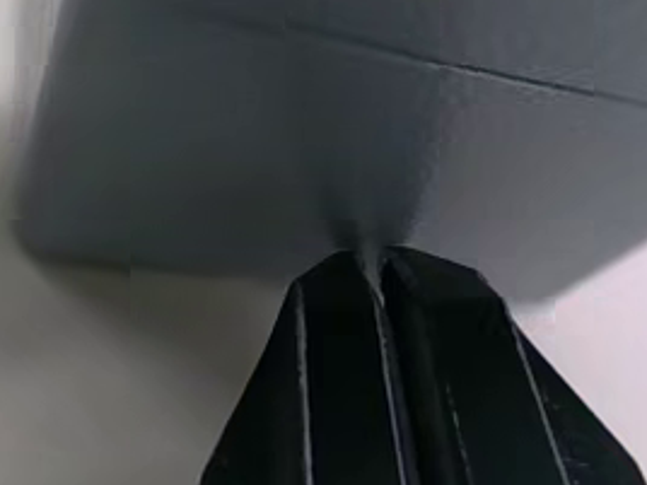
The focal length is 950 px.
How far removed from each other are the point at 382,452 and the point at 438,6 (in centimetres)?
3.2

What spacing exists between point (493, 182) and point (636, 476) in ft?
0.110

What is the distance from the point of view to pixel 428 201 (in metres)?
0.093

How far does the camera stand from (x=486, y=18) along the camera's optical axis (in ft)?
0.233

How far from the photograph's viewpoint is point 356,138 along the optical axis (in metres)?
0.083

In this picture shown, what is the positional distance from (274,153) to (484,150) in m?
0.019

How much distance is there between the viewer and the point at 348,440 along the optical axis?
6.6cm

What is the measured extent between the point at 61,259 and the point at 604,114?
5.6 centimetres

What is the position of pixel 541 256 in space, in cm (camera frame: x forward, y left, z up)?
(10.7, -2.5, -0.2)

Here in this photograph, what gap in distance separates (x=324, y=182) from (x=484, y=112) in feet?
0.054

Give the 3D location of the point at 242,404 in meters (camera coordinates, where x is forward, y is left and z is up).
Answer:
(0.075, 0.006, -0.013)

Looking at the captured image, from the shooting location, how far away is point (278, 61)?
73mm

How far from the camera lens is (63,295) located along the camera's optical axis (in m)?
0.097

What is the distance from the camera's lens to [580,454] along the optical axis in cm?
6.7

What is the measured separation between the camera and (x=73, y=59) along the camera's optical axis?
7.1 cm

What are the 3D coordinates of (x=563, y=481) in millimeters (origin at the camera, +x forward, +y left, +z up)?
(64, -16, -16)

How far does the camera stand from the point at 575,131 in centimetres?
8.5
